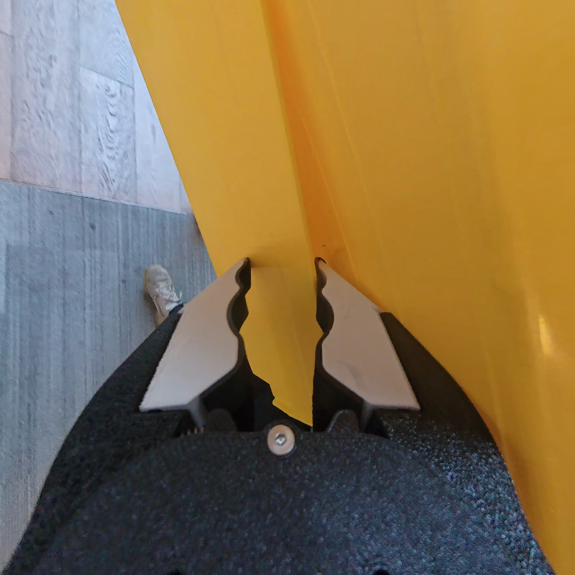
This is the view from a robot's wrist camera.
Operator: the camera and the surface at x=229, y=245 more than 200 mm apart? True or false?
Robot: false
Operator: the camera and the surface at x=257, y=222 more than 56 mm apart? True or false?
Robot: true
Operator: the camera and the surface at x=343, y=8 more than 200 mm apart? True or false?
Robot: false
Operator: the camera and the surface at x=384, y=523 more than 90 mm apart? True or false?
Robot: false
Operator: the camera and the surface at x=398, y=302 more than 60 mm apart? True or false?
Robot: true
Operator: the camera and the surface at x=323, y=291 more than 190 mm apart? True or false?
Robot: false
